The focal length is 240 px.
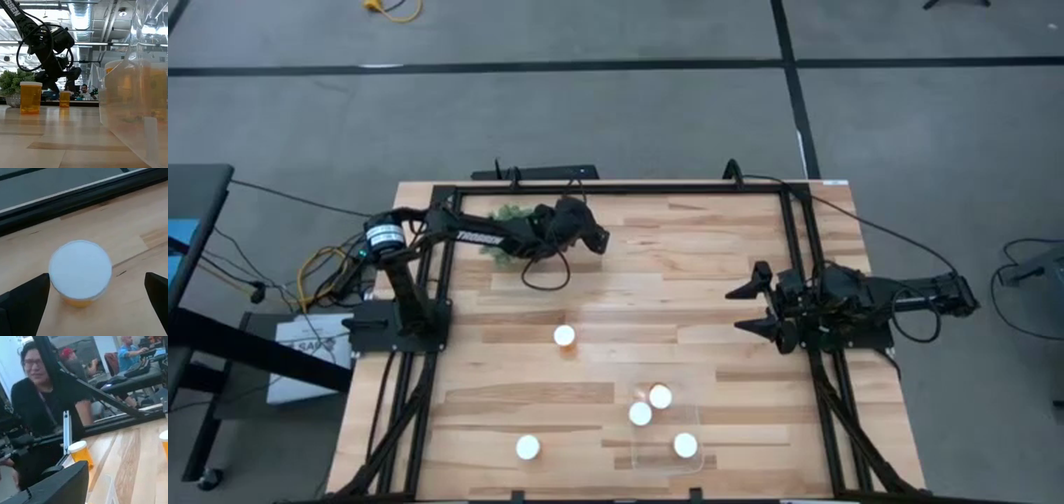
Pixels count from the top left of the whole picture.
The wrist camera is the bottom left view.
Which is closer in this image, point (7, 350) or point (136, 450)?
point (136, 450)

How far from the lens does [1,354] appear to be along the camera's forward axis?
4.19 meters

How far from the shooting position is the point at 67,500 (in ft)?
0.27

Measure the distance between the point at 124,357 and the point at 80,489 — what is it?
136.16 inches

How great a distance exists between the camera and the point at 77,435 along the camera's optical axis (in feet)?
2.73

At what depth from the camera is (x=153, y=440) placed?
59.5cm

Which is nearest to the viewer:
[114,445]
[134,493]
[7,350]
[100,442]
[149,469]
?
[134,493]

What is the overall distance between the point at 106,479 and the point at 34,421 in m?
0.53

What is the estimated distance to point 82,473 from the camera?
97 mm

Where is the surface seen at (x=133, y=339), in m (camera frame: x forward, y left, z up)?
(3.912, -0.836, 1.345)

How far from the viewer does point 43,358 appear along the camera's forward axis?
0.77m

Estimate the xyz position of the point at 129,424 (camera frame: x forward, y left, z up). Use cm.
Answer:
(77.2, -15.1, -1.3)

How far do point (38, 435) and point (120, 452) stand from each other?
0.45 m

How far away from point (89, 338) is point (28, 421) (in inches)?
146.91

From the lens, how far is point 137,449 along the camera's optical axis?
0.58m

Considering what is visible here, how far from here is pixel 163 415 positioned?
2.393 ft

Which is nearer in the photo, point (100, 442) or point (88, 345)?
point (100, 442)
